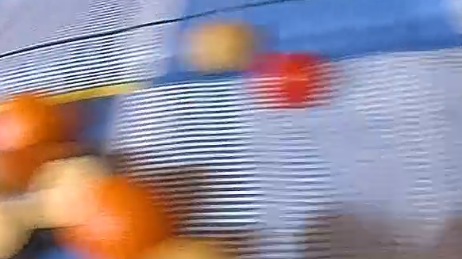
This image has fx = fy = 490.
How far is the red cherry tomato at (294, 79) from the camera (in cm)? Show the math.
Real size ≈ 3.0 cm
Endpoints: (256, 79), (326, 79)
Apparent size = 326 − 256 = 70 px
Depth = focal length × real size / apparent size = 490 × 3.0 / 70 = 21.0 cm
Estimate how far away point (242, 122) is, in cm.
20.9
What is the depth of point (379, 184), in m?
0.175
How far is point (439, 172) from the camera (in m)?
0.170
